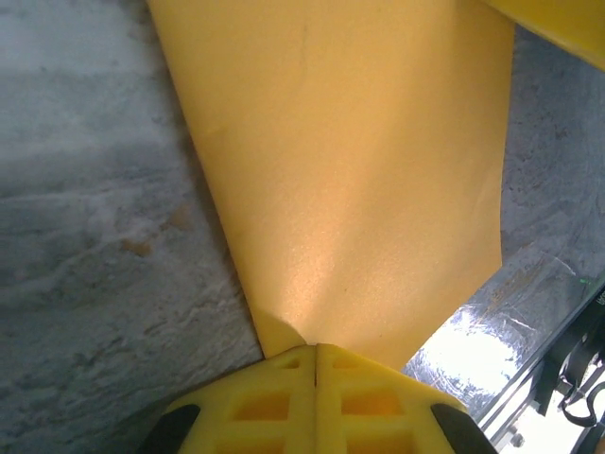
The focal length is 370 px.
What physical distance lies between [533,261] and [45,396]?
0.189 meters

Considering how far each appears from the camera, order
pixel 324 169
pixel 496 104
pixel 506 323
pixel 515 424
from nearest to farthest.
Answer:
pixel 324 169 → pixel 496 104 → pixel 506 323 → pixel 515 424

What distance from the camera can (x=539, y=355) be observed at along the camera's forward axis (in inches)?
9.59

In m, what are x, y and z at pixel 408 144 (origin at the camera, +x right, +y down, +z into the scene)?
(0.024, -0.020, 0.089)

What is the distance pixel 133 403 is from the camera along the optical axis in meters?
0.066

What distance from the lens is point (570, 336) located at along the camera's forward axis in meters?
0.267

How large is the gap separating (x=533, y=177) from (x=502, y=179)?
0.026 metres

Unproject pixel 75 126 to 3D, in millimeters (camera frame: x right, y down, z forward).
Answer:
(-30, -13, 47)

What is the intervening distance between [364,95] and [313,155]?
17 mm

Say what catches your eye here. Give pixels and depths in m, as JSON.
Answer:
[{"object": "paper", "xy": [359, 171], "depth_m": 0.081}]

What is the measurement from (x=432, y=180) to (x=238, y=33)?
6.5 cm

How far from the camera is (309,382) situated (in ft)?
0.232

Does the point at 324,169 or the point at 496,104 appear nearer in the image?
the point at 324,169

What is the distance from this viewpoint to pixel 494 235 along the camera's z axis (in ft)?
0.452

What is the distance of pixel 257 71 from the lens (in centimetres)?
5.9

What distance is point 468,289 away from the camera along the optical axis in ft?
0.457

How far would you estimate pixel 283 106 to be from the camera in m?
0.064

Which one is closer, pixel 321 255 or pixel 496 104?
pixel 321 255
